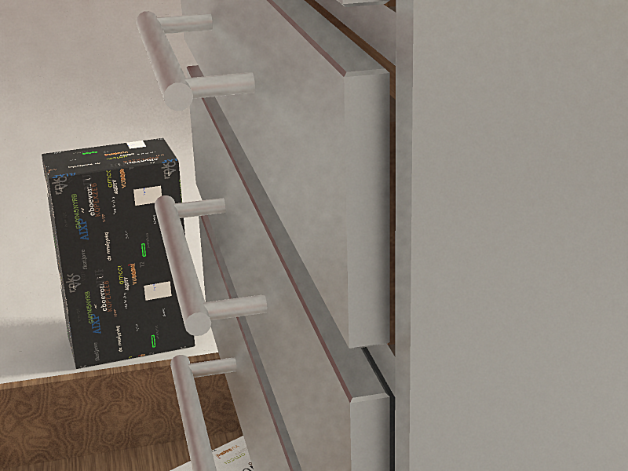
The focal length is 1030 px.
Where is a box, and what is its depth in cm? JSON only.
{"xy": [115, 250], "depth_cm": 84.1}
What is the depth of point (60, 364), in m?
0.880
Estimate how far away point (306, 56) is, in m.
0.299
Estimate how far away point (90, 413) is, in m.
0.720
